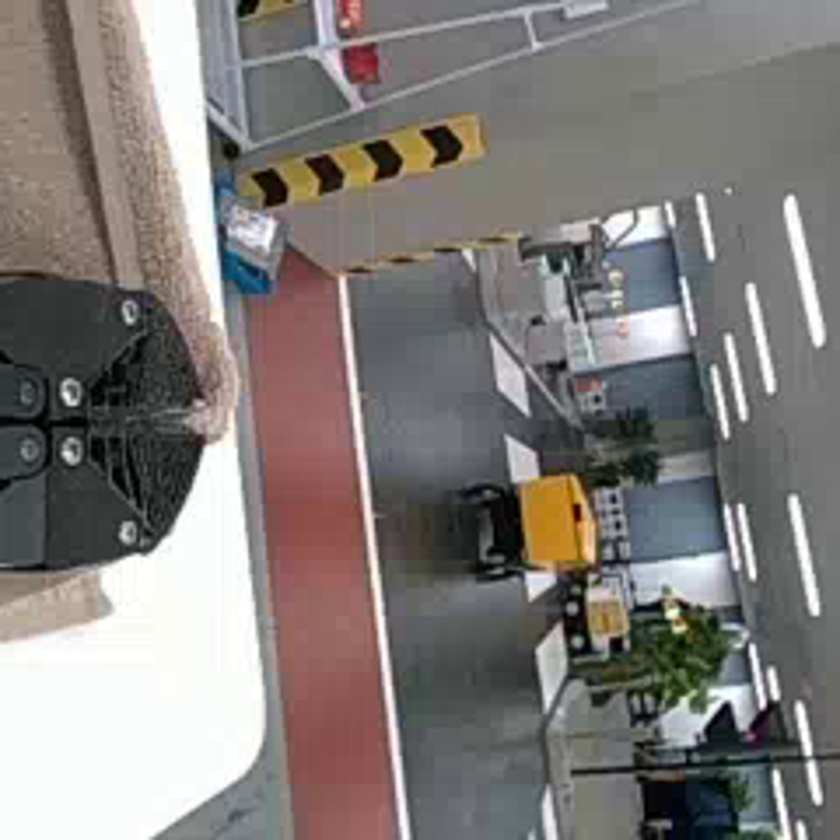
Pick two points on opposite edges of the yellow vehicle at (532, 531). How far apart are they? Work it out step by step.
Real size: about 51.2 cm
Edges: (526, 484), (537, 567)
Apparent size = sqrt((537 - 526)^2 + (567 - 484)^2) = 84 px
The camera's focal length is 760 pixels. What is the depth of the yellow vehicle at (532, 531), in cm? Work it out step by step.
Distance = focal length * real size / apparent size = 760 * 51.2 / 84 = 463.2 cm
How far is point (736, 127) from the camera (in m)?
2.341
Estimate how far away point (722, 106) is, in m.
2.210
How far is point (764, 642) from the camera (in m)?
11.399
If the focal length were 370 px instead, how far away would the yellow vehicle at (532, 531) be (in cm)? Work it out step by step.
Distance = focal length * real size / apparent size = 370 * 51.2 / 84 = 225.5 cm
